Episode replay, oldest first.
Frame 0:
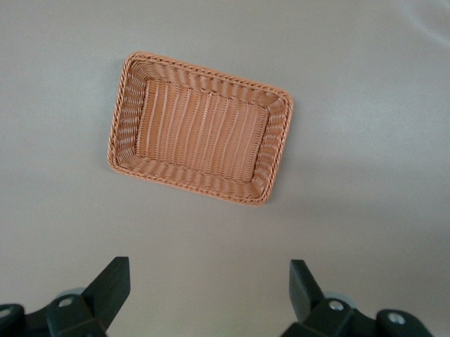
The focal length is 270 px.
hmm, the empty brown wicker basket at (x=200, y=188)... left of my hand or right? left
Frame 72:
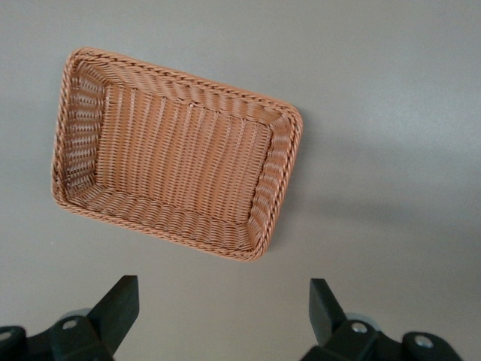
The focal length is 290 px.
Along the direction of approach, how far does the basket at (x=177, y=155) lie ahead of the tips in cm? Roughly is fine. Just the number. 32
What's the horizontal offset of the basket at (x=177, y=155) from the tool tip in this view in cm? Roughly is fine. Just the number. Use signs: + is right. -10
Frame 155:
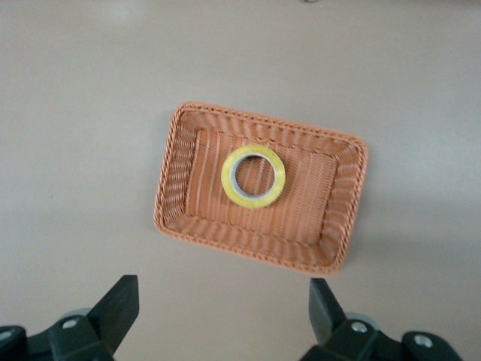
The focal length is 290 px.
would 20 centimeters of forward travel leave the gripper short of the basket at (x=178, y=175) Yes.
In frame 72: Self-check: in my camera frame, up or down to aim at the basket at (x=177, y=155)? up
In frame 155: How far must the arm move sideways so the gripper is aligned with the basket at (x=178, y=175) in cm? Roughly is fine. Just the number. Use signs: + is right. -11
